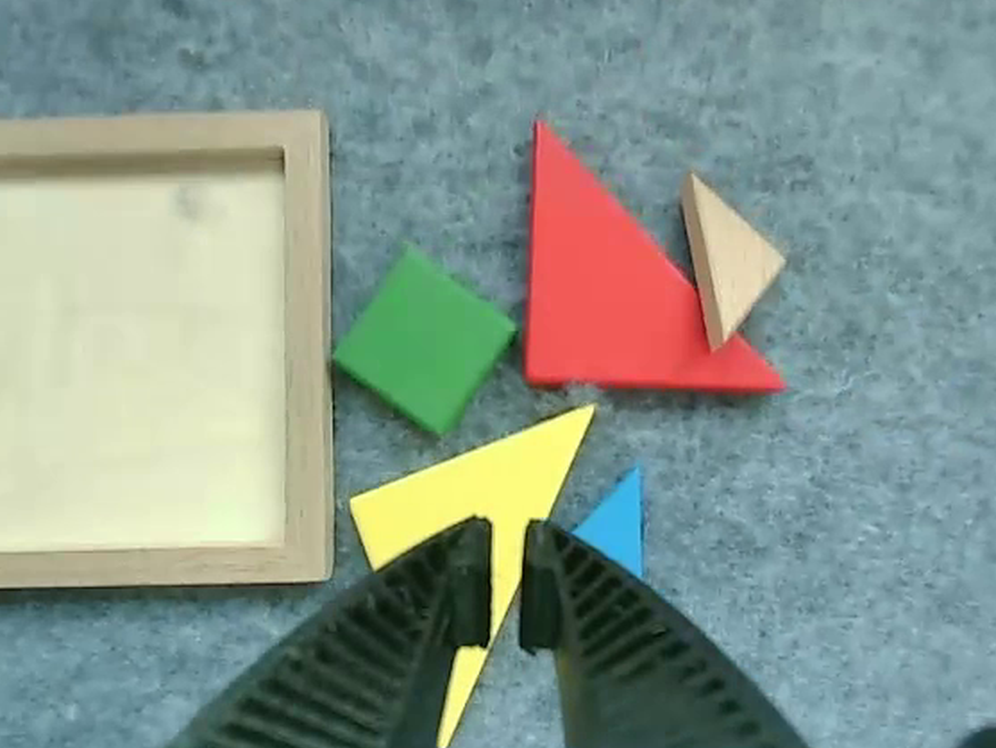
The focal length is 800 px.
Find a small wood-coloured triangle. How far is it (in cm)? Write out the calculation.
Pixel: (728, 256)
Opposite edges: (692, 263), (772, 247)
Span in the image = sqrt((772 - 692)^2 + (263 - 247)^2) = 82 px
Actual span: about 2.1 cm
Distance = focal length * actual span / span in the image = 800 * 2.1 / 82 = 20.5 cm
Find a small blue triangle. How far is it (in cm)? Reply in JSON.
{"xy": [616, 523], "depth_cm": 20.3}
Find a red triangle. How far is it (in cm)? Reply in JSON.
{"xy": [601, 301], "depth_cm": 20.6}
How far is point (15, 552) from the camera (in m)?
0.210
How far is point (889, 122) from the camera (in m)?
0.216
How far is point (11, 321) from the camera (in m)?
0.214
